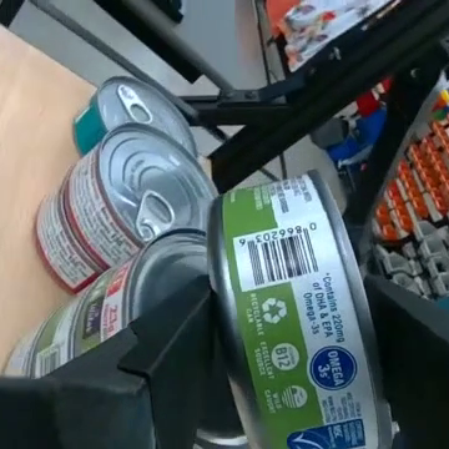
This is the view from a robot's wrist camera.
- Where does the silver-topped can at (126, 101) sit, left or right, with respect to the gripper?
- left
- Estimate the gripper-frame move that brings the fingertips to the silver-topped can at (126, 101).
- left by 95 mm, up by 43 mm, forward by 188 mm
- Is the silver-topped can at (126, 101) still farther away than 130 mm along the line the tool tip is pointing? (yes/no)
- yes
